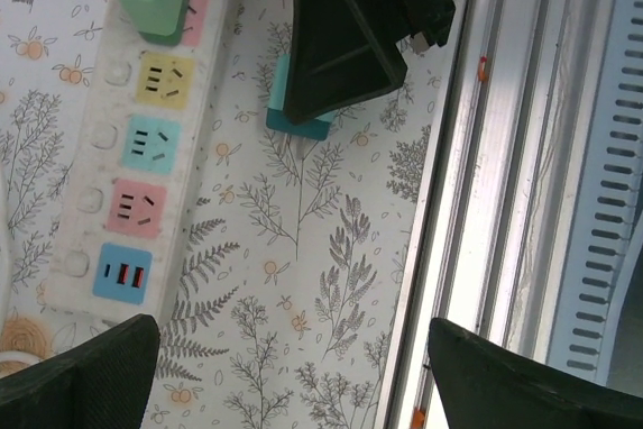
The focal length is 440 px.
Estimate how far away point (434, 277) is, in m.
0.296
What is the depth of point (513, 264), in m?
0.293
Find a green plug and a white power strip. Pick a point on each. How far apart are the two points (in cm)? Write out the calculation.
Green plug: pixel (158, 19), depth ~ 26.1 cm
White power strip: pixel (130, 193), depth ~ 27.8 cm
Gap across the image ~ 10.4 cm
Depth gap = 27.8 - 26.1 = 1.7 cm
Straight-line distance = sqrt(gap across the image**2 + depth gap**2) = sqrt(10.4**2 + 1.7**2) = 10.5 cm
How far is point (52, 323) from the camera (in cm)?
31.0
